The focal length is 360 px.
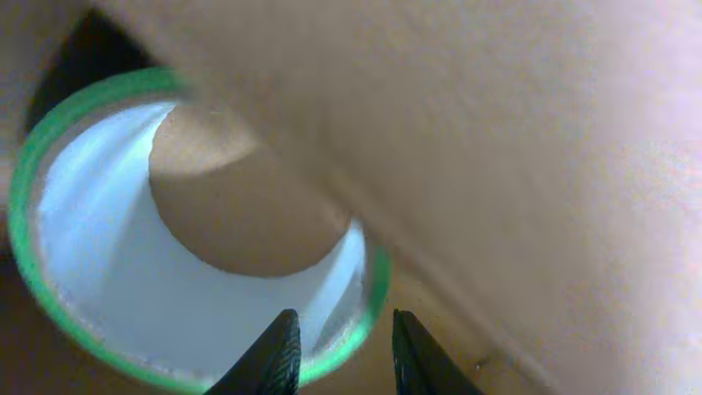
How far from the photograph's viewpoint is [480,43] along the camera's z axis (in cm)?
11.1

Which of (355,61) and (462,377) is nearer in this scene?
(462,377)

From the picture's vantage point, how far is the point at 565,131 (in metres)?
0.122

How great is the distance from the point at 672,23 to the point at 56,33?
194 millimetres

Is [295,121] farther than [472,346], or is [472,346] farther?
[472,346]

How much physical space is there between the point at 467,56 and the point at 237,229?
0.337 feet

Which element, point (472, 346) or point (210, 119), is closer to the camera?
point (210, 119)

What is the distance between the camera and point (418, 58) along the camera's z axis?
112 mm

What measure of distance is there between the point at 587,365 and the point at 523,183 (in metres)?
0.103

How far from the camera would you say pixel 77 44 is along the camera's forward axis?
11.3 cm

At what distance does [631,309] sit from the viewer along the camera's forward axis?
153 millimetres

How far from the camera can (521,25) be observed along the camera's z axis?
10.9 centimetres

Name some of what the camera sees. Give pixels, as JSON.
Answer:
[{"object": "green tape roll", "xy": [110, 263]}]

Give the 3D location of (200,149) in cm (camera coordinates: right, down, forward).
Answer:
(-5.3, -1.7, 12.8)

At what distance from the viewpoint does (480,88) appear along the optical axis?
0.379 ft

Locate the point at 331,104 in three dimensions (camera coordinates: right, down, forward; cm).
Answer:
(-0.5, -3.0, 11.7)

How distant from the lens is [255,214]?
136 millimetres

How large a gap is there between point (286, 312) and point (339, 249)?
0.056m
